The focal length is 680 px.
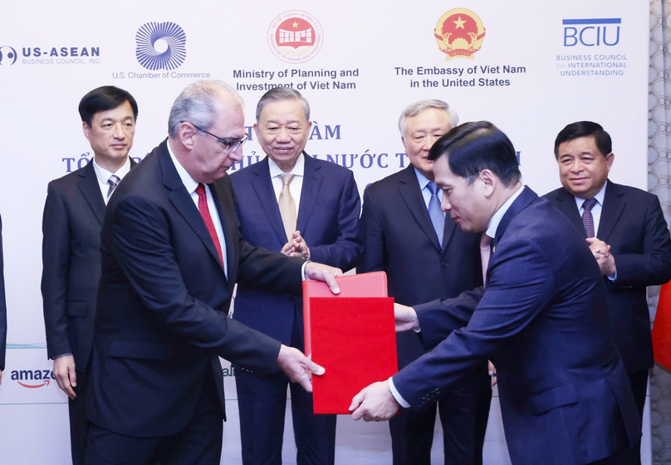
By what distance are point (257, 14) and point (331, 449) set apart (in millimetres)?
2348

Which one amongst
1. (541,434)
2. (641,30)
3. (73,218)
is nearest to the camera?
(541,434)

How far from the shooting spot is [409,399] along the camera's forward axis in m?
2.09

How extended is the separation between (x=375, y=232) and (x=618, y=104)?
1773mm

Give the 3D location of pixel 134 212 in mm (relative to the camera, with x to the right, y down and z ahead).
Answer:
(-603, -61, 2059)

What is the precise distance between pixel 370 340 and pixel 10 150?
8.64 feet

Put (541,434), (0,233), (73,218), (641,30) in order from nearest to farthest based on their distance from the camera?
(541,434)
(0,233)
(73,218)
(641,30)

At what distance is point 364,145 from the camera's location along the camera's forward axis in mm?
3869

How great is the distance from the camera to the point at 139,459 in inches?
85.0

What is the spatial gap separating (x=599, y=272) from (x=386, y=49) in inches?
86.7

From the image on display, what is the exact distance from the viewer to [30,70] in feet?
12.5

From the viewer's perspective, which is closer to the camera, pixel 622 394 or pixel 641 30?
pixel 622 394

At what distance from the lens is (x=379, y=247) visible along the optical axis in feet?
9.91

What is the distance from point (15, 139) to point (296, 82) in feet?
5.25

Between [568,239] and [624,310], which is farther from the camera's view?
[624,310]

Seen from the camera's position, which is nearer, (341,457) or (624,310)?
(624,310)

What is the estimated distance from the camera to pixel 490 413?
3965 mm

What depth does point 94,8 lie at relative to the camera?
380cm

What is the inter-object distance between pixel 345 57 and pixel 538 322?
7.53ft

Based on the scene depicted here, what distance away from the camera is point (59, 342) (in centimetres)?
293

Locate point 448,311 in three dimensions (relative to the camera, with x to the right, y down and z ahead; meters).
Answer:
(0.42, 0.29, 2.53)

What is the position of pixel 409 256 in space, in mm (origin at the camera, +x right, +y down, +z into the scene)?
(321, 102, 2957)

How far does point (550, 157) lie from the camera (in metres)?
3.85
